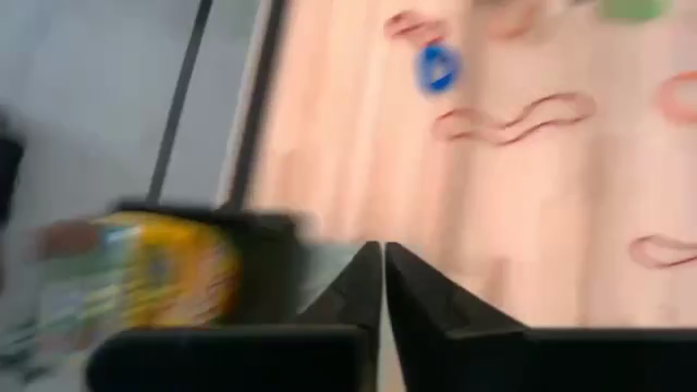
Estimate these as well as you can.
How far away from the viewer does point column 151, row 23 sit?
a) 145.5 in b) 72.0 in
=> b) 72.0 in
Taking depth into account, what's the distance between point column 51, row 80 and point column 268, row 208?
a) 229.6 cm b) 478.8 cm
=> a) 229.6 cm
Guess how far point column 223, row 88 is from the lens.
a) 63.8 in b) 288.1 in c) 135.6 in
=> a) 63.8 in
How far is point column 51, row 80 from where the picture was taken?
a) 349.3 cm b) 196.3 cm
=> b) 196.3 cm
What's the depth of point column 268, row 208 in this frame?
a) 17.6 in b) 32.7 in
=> a) 17.6 in
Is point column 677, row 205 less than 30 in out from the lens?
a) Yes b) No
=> a) Yes
